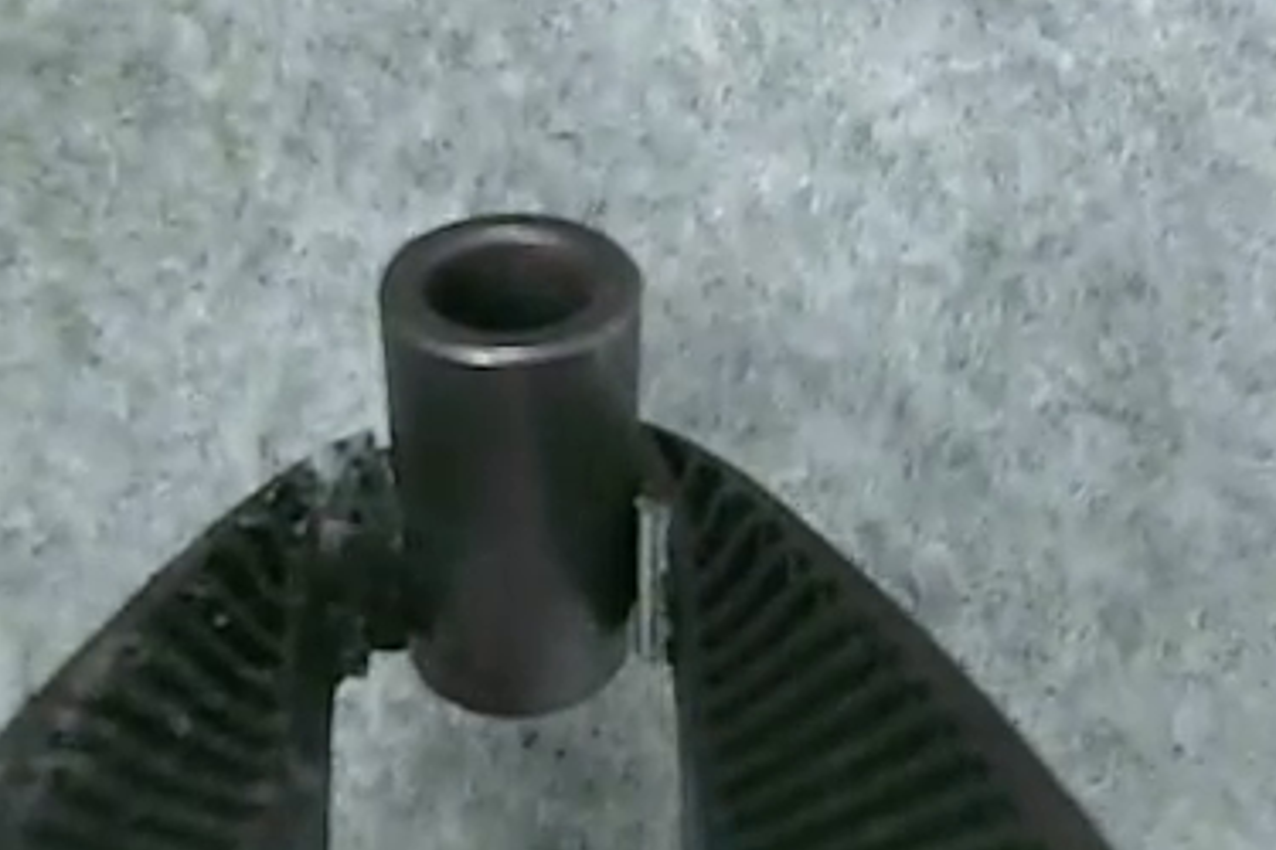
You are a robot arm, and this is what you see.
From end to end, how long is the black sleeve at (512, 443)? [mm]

Roughly 42 mm

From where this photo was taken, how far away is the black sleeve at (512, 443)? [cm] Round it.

Roughly 11 cm

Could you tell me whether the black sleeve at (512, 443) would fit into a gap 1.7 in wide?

Yes

